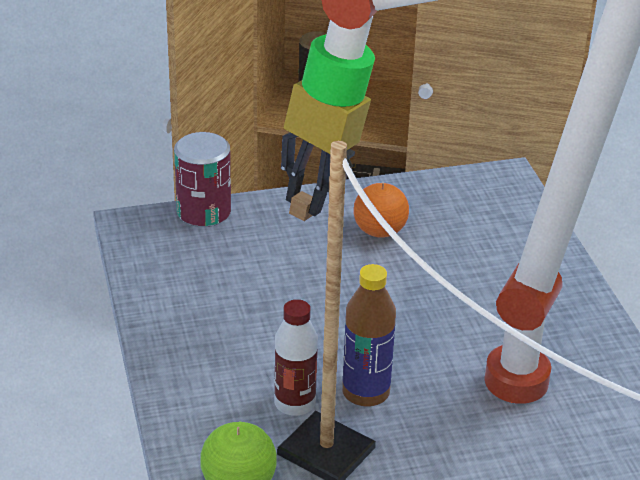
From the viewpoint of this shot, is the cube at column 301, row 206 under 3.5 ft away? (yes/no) no
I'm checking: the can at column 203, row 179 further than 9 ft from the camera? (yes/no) no
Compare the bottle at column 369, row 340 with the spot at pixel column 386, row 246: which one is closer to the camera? the bottle at column 369, row 340
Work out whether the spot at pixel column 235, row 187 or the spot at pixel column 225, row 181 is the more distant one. the spot at pixel column 235, row 187
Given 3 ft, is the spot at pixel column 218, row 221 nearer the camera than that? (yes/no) no
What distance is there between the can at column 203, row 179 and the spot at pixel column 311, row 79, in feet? 1 ft
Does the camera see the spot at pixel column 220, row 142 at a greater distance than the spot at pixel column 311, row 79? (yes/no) yes
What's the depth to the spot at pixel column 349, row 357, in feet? 5 ft
